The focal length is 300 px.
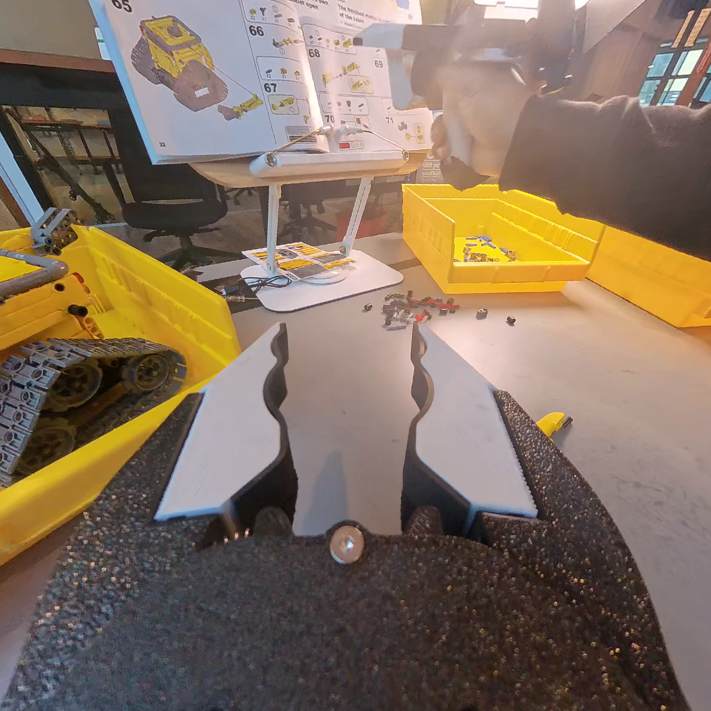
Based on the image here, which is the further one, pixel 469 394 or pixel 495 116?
pixel 495 116

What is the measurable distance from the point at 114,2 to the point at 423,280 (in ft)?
1.349

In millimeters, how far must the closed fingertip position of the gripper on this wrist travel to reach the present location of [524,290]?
397

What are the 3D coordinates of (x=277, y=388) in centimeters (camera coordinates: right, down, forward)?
(-2.7, 1.1, 10.3)

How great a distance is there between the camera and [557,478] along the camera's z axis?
0.222 ft

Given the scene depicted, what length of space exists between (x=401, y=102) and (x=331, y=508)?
377mm

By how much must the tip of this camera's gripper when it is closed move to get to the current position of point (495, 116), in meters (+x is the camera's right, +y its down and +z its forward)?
(0.125, -0.199, 0.114)

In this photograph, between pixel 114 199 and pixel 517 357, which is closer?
pixel 517 357

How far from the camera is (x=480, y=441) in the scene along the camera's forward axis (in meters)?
0.076

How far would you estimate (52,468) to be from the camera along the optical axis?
0.510 feet

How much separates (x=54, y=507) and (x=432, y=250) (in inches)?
18.89

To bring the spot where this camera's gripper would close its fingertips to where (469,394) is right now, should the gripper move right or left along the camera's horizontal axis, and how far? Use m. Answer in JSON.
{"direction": "right", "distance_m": 0.035}

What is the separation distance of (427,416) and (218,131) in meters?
0.325

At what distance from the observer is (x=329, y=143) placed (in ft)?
1.116

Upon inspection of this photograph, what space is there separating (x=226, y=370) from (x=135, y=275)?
252 millimetres

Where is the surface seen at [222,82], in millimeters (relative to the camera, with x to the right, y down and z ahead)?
(-119, -245, 268)

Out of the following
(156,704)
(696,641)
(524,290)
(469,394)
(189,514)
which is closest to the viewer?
(156,704)

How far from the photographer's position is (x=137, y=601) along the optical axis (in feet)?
0.153

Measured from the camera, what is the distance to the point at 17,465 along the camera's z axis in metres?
0.179

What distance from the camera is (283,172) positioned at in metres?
0.314

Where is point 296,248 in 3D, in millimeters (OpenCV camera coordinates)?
(-116, -209, 582)

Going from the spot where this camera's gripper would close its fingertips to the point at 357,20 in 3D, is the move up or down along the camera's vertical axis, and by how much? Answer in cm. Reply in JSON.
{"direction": "up", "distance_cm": 37.5}

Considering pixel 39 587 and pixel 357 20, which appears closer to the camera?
pixel 39 587

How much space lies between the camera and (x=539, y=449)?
7.5 centimetres

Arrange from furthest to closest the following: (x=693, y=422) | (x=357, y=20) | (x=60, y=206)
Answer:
(x=60, y=206)
(x=357, y=20)
(x=693, y=422)

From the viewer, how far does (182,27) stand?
0.245 m

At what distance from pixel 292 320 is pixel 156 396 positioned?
16.8cm
